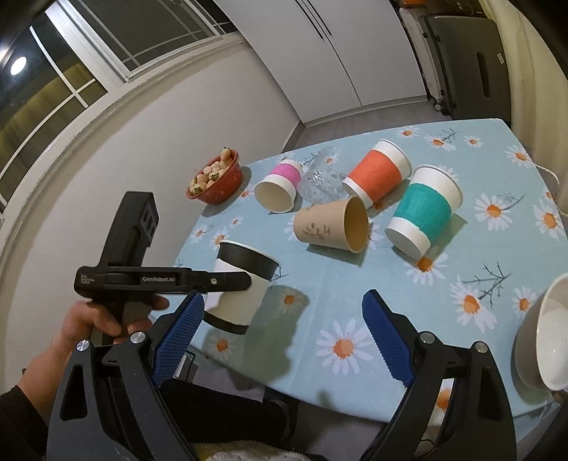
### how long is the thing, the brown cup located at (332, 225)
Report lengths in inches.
4.0 inches

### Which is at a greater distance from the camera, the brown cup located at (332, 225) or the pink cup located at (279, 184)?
the pink cup

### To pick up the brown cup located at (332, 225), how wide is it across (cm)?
5.7 centimeters

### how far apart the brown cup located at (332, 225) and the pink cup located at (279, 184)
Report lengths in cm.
14.5 centimeters

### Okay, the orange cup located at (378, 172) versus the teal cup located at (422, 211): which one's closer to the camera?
the teal cup

